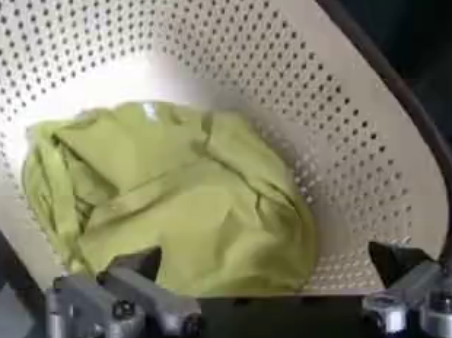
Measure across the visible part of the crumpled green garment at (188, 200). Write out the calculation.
Real size ≈ 28.6 cm
Opposite edges: (23, 178), (312, 217)
Size in pixels = √((312 - 23)² + (217 - 178)²) = 292 px
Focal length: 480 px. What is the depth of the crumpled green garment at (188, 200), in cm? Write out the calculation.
Distance from the camera = focal length · real size / size in pixels = 480 · 28.6 / 292 = 47.0 cm
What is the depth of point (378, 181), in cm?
43.6
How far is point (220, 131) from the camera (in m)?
0.502
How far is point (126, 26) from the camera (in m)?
0.503
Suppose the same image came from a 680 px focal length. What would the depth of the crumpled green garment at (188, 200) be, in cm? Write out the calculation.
Distance from the camera = focal length · real size / size in pixels = 680 · 28.6 / 292 = 66.6 cm
